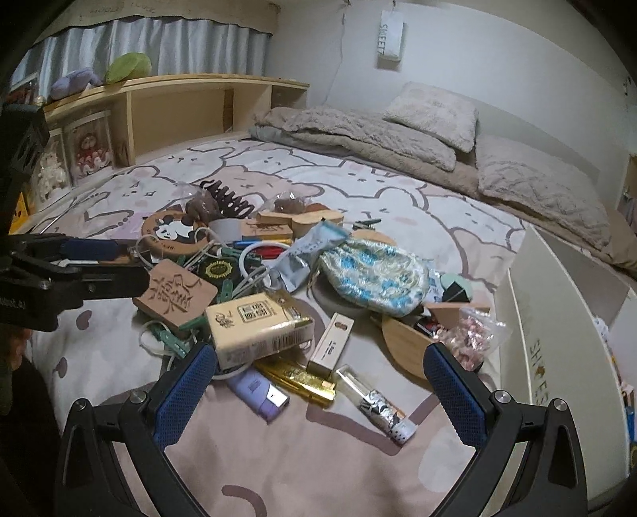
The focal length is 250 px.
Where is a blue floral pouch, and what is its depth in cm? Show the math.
Location: (374, 275)
Edge pixels: (319, 259), (428, 291)
Span in pixels = √((428 − 319)² + (291 − 259)²) = 114 px
Physical span ≈ 11.1 cm
Distance = focal length × physical span ÷ span in pixels = 250 × 11.1 ÷ 114 = 24.3 cm
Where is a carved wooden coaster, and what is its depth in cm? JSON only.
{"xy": [175, 293], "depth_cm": 20.7}
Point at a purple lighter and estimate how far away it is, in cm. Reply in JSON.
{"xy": [259, 392], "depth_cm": 15.6}
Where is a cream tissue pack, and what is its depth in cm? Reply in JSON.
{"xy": [259, 327], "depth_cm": 16.5}
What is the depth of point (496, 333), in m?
0.178
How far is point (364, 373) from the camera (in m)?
0.189
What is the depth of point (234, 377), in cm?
16.2
